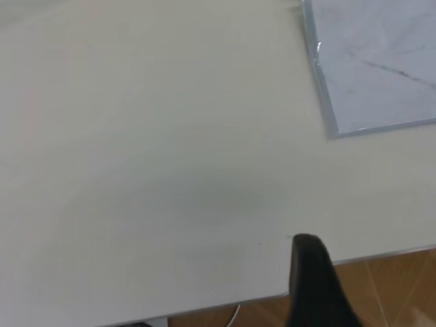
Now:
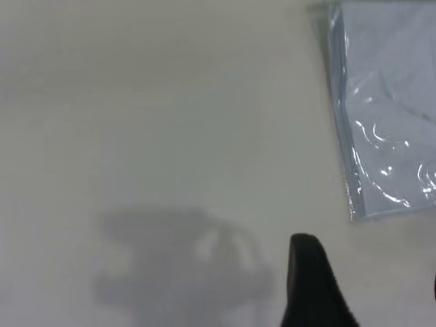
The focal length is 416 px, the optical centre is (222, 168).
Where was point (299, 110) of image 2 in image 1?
[283, 66]
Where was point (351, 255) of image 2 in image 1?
[326, 160]
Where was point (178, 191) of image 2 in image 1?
[193, 117]
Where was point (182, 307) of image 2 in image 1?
[193, 193]
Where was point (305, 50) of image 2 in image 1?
[287, 30]
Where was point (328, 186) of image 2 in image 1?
[306, 113]
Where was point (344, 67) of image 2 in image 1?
[315, 36]
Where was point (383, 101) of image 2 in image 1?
[348, 58]
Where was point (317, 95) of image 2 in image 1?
[296, 56]
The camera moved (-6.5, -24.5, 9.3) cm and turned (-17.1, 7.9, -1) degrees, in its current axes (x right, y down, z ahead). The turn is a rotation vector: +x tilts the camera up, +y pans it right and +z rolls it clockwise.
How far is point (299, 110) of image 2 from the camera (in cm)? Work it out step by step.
Same point in image 1: (283, 66)
Lens distortion: small
Without the rotation = (283, 66) rotated by (17.1, -7.9, 1) degrees = (232, -78)
Parallax in y = -78 - 110 = -188 px
Pixels from centre = -78 - 168 = -246 px
Depth = (focal length * move down - pixels from centre * move ahead) / parallax = (416 * (-24.5) - (-246) * 9.3) / (-188) = (-10192 - (-2287.8)) / (-188) = -7904.2 / (-188) = 42.0 cm
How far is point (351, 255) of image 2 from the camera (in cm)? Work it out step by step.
Same point in image 1: (326, 160)
Lens distortion: small
Without the rotation = (326, 160) rotated by (17.1, -7.9, 1) degrees = (271, 34)
Parallax in y = 34 - 255 = -221 px
Pixels from centre = 34 - 168 = -134 px
Depth = (focal length * move down - pixels from centre * move ahead) / parallax = (416 * (-24.5) - (-134) * 9.3) / (-221) = (-10192 - (-1246.2)) / (-221) = -8945.8 / (-221) = 40.5 cm
